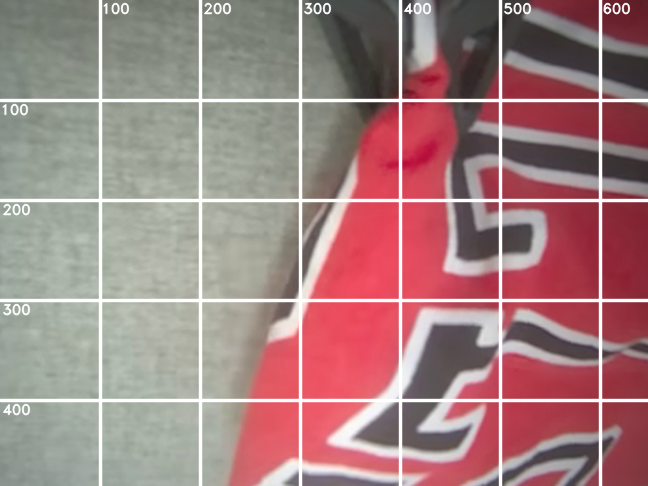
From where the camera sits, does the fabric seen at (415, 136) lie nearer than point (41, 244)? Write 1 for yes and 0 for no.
1

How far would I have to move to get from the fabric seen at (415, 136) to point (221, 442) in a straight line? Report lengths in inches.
3.4

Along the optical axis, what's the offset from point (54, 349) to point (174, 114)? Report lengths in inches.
-1.0

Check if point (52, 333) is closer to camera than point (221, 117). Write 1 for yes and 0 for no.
0

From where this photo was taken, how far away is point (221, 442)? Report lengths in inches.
5.7

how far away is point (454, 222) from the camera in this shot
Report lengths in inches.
3.5

